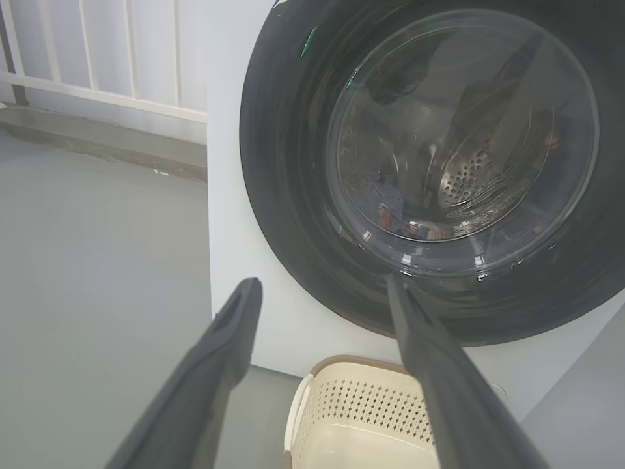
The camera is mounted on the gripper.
the white railing at column 88, row 61 camera range ... 1.26 m
the spot at pixel column 5, row 140 camera distance ... 1.45 m
the spot at pixel column 178, row 86 compared to the spot at pixel column 549, row 48, nearer ... the spot at pixel column 549, row 48
range offset the spot at pixel column 120, row 107 behind the spot at pixel column 225, row 266 ... 0.88 m
range to the spot at pixel column 165, row 107 ... 1.28 m
depth reading for the spot at pixel column 30, row 172 ... 1.21 m
